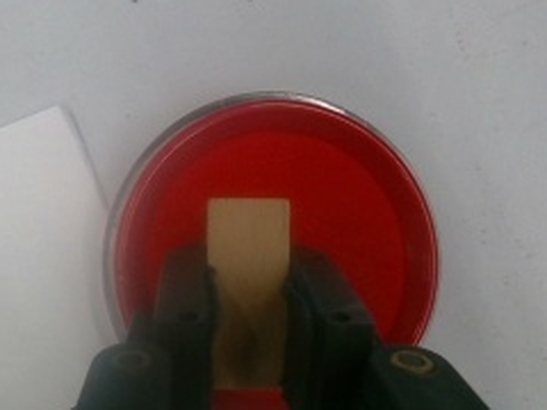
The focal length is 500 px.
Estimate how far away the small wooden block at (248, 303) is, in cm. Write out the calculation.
Actual span ≈ 3.5 cm
Opposite edges: (248, 199), (248, 386)
Span in the image = 386 − 199 = 187 px
Depth = focal length × actual span / span in the image = 500 × 3.5 / 187 = 9.4 cm
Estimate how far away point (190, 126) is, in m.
0.110
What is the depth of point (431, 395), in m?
0.064
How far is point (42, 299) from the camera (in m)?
0.121
